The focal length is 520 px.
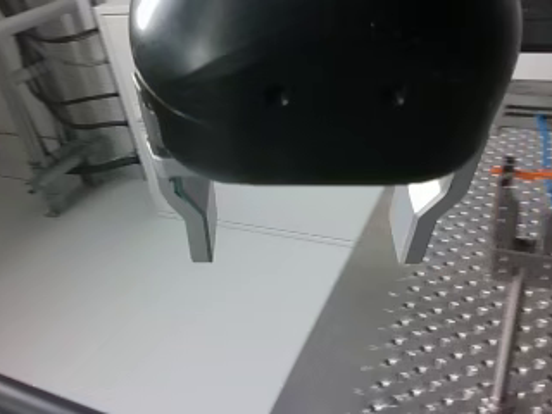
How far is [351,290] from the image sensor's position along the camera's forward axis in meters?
0.431

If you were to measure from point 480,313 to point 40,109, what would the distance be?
6.401ft

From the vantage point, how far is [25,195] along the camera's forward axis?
220.2 cm

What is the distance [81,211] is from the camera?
202.9cm

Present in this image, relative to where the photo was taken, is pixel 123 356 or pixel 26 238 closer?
pixel 123 356

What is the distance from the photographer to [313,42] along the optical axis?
7.5cm

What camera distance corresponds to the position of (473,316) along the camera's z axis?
0.392m

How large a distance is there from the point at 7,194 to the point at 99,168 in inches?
18.68

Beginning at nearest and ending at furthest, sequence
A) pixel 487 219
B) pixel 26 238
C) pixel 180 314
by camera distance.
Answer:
pixel 487 219
pixel 180 314
pixel 26 238

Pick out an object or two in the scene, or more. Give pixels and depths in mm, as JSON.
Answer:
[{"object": "clip", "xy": [530, 247], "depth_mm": 260}]

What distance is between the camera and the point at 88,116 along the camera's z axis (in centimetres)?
203.7

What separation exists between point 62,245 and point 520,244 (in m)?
1.811

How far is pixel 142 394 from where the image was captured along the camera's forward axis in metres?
1.261

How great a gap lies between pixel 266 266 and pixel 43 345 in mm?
667

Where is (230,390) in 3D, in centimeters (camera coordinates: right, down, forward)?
(-10.8, 43.5, 123.3)

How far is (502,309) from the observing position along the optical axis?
1.300ft

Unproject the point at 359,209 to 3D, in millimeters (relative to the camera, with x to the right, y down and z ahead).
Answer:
(247, 8, 1552)

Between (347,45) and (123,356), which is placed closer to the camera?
(347,45)
